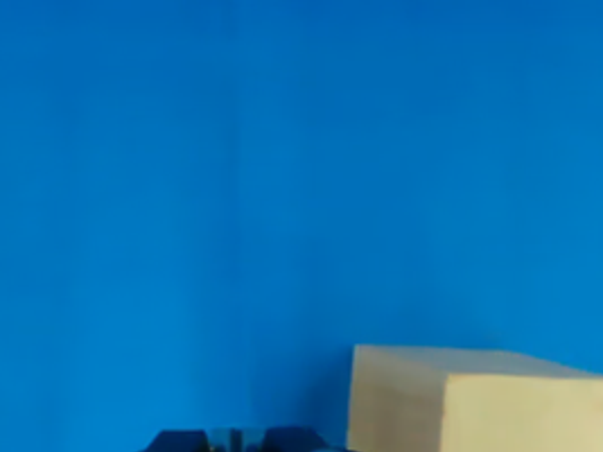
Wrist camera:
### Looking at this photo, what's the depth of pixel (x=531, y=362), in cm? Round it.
34 cm

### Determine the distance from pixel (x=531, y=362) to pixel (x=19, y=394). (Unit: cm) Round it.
16 cm

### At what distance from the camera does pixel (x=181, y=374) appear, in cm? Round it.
32 cm

